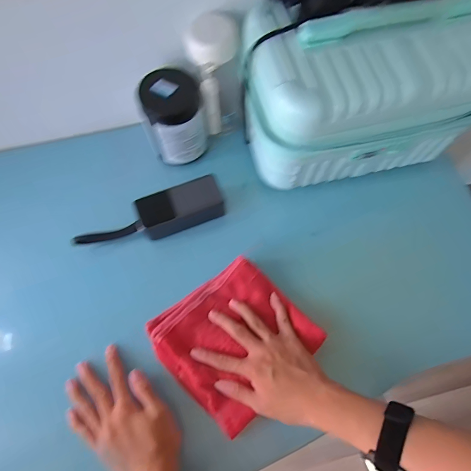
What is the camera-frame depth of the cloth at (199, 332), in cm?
42.8
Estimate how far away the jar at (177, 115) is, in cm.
50.9
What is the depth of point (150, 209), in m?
0.465
